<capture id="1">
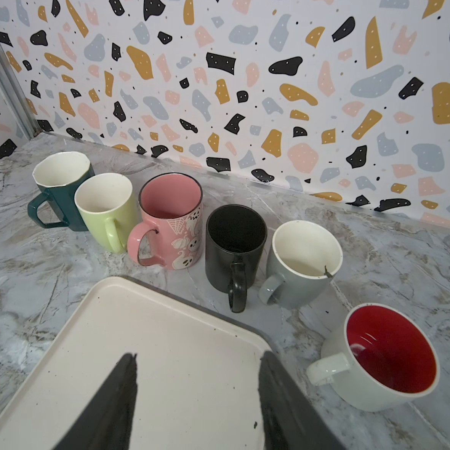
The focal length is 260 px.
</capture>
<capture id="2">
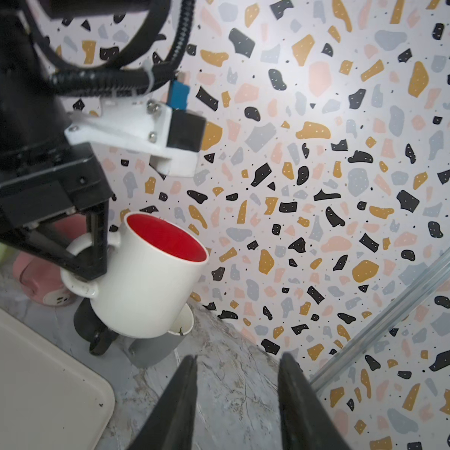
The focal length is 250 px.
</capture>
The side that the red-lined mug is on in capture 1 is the right.
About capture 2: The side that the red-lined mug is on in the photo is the left.
